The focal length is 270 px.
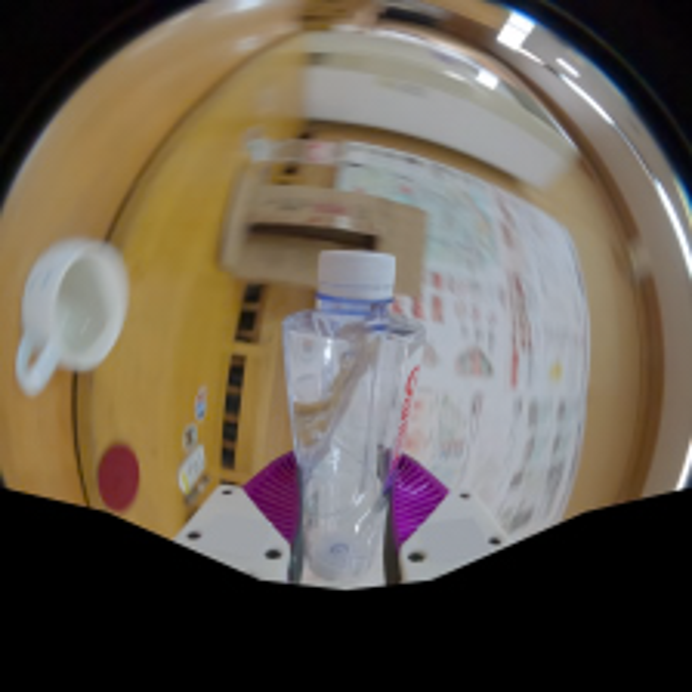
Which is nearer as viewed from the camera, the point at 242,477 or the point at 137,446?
the point at 137,446

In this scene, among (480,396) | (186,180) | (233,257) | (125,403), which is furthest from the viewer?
(480,396)

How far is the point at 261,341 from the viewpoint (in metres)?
0.682

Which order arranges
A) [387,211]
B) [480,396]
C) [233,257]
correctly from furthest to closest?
[480,396] > [387,211] > [233,257]

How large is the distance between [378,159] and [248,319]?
0.721 metres

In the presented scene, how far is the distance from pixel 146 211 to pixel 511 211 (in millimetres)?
1185

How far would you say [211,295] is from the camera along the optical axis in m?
0.442

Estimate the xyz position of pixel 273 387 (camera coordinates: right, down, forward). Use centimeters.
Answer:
(-18.6, 10.9, 66.8)

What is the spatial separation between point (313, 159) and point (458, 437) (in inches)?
33.04

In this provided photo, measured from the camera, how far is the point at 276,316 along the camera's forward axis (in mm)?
699

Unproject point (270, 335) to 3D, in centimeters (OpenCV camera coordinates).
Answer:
(-19.9, -2.6, 68.9)

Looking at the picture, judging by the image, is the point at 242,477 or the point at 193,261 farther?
the point at 242,477

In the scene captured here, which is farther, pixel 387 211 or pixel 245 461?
pixel 245 461

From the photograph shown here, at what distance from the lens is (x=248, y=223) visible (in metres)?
0.523

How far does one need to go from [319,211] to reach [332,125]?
66.9cm

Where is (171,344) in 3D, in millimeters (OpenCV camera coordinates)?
(-244, -1, 320)

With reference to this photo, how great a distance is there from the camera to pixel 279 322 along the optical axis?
0.698 m

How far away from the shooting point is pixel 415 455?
0.681 m

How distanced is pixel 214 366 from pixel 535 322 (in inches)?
39.55

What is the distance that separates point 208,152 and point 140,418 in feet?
1.224

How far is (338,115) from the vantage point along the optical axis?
29.18 inches

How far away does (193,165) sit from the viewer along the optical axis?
25.2 centimetres

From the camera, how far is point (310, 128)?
0.789m
